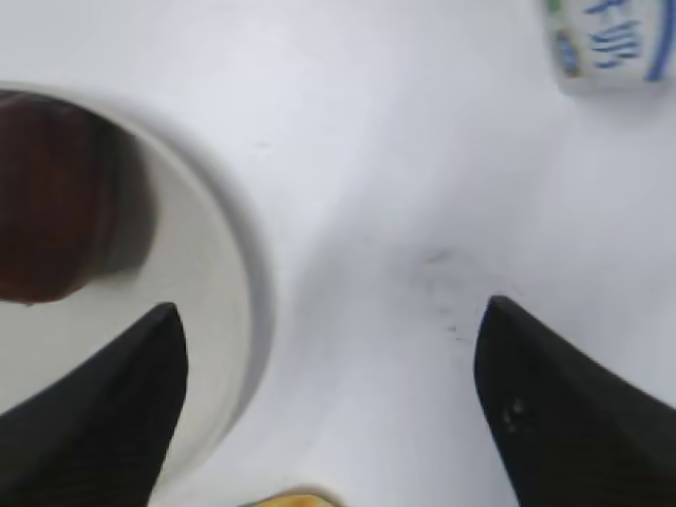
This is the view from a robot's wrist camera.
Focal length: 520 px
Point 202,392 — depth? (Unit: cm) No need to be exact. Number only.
27
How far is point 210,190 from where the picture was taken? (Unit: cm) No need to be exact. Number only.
25
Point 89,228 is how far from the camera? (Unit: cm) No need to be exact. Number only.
23
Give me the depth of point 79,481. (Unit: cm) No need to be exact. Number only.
7
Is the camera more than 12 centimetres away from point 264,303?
Yes.
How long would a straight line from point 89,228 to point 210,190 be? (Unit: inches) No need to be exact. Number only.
2
